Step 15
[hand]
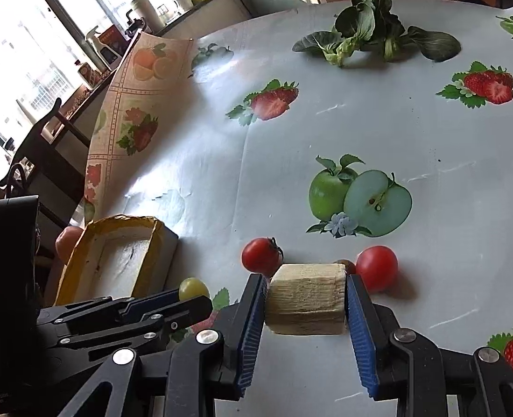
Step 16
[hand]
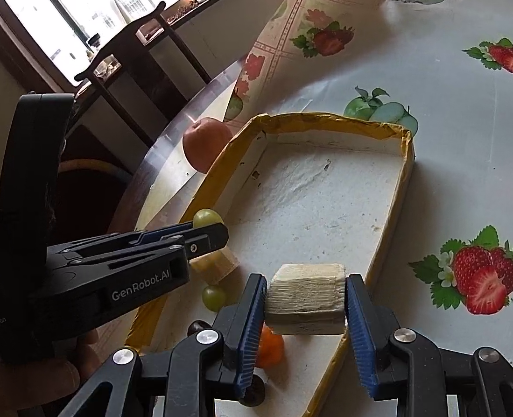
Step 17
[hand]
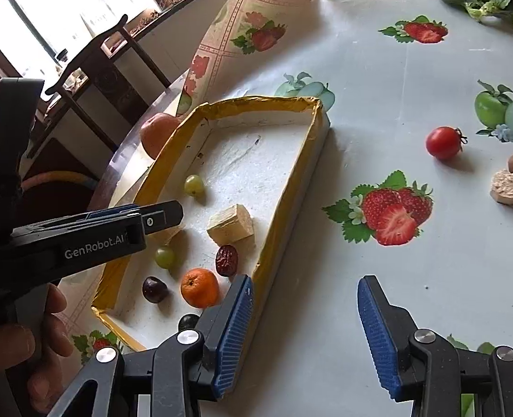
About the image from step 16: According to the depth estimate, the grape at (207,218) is 22.2 cm from the camera.
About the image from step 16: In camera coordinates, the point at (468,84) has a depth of 22.8 cm.
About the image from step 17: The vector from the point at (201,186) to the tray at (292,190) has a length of 13.4 cm.
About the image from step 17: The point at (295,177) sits 24.6 cm from the camera.
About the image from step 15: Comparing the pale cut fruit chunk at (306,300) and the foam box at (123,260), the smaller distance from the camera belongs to the pale cut fruit chunk.
